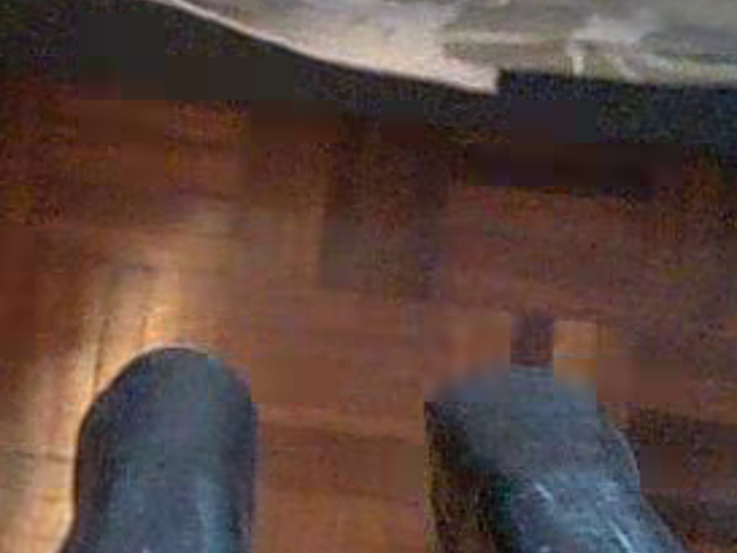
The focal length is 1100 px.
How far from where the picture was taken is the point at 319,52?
476 millimetres

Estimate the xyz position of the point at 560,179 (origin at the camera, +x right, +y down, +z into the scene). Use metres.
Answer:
(0.120, -0.060, 0.710)

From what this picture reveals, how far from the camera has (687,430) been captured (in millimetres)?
702

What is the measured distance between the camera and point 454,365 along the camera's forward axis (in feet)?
2.279

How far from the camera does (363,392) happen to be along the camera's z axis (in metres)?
0.688

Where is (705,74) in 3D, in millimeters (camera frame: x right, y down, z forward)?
(137, -82, 467)

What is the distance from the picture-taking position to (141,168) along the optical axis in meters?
0.693

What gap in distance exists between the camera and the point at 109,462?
0.077 metres

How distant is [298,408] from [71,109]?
24.1 cm

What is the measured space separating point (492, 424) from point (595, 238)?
0.642 m

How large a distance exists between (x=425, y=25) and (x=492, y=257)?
10.91 inches

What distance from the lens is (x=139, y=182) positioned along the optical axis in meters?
0.692

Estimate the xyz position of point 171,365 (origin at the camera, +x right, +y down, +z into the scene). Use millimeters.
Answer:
(-18, 8, 96)

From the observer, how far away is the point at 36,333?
68.0cm

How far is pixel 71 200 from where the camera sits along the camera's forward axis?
27.08 inches
